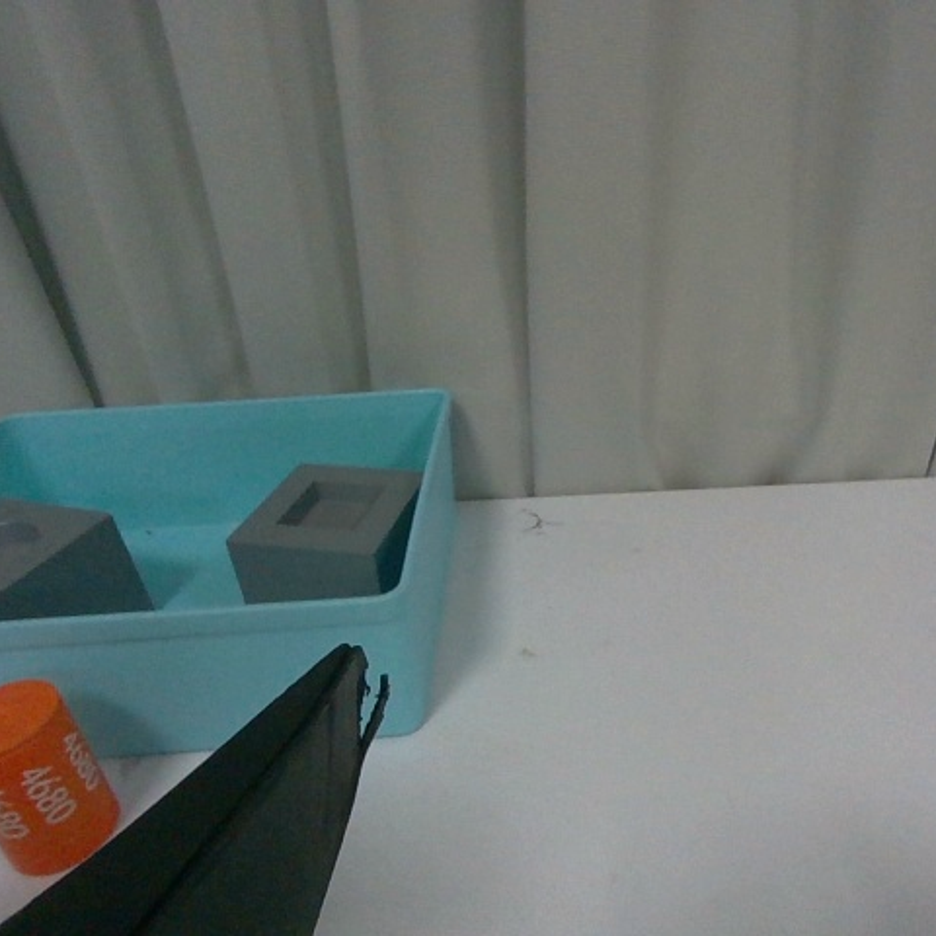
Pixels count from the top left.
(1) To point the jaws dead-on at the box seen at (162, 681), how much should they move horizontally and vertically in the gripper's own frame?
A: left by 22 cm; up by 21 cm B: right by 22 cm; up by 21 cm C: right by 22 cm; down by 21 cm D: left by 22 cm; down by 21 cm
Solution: D
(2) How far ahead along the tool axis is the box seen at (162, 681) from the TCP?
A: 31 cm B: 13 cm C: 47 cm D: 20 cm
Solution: D
